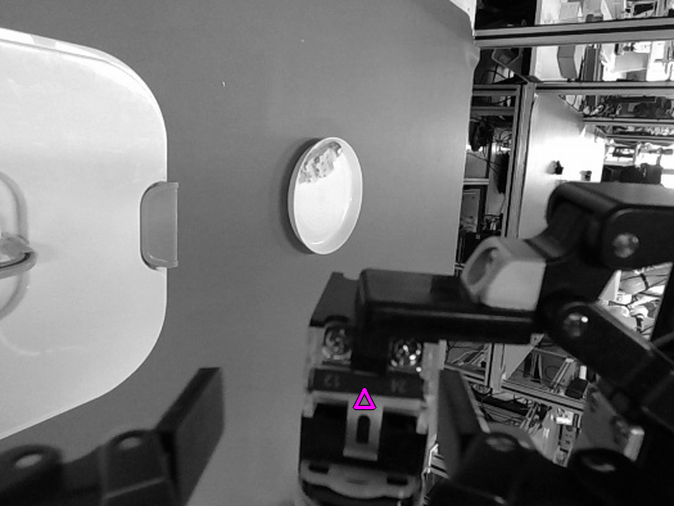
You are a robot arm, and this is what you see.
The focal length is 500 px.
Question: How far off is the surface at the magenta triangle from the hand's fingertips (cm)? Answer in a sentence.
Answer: Distance is 1.2 centimetres.

